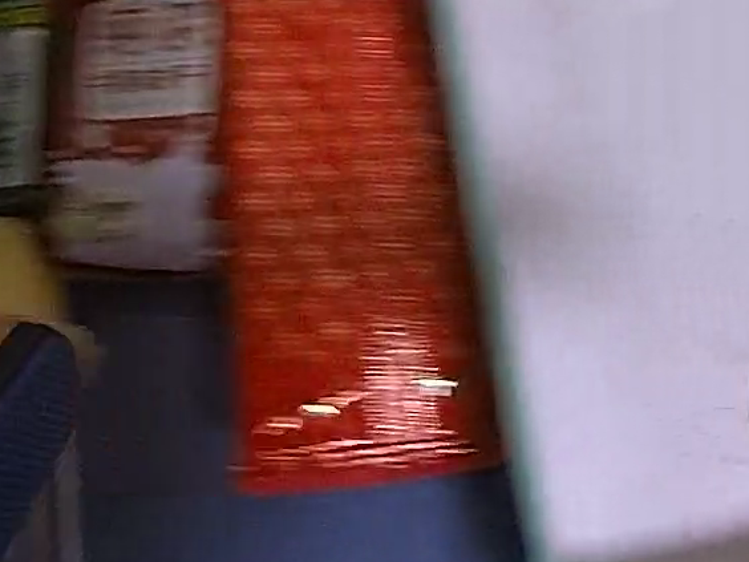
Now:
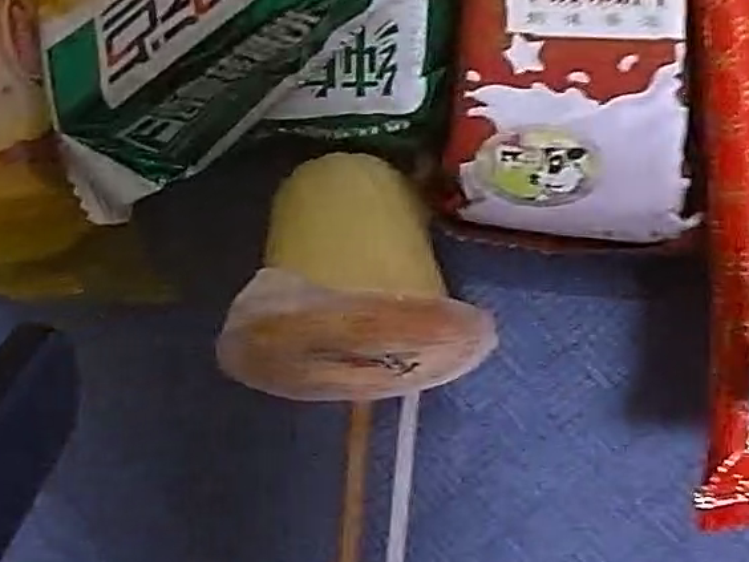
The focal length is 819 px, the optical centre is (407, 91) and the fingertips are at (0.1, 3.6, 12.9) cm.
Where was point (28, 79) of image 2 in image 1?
out of view
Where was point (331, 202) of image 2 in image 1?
out of view
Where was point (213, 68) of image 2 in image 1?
out of view
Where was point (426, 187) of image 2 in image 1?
[44, 238]
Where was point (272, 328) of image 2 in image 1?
out of view
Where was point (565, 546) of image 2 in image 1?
[179, 518]
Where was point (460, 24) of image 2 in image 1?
[57, 115]
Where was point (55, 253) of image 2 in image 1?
out of view
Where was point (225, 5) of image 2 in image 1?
out of view
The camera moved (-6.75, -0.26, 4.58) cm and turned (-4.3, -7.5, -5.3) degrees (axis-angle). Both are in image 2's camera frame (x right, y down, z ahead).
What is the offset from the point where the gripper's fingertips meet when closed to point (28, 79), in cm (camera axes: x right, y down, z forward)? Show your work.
In image 1: out of view, so can't triangulate
Depth ≈ 14.4 cm
Right of the camera ≈ -7.2 cm
Down from the camera ≈ -0.2 cm
From the fingertips = (right, down, depth) − fingertips = (-7.2, -0.2, 14.4) − (0.1, 3.6, 12.9) = (-7.3, -3.8, 1.5) cm
Between the fingers? no
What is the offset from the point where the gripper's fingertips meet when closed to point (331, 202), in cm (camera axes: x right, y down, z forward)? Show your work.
In image 1: out of view, so can't triangulate
Depth ≈ 13.4 cm
Right of the camera = (x − centre x) × depth ÷ focal length = (331 − 407) × 13.4 ÷ 819 = -1.2 cm
Down from the camera = (y − centre y) × depth ÷ focal length = (202 − 91) × 13.4 ÷ 819 = 1.8 cm
From the fingertips = (right, down, depth) − fingertips = (-1.2, 1.8, 13.4) − (0.1, 3.6, 12.9) = (-1.3, -1.8, 0.5) cm
Between the fingers? maybe
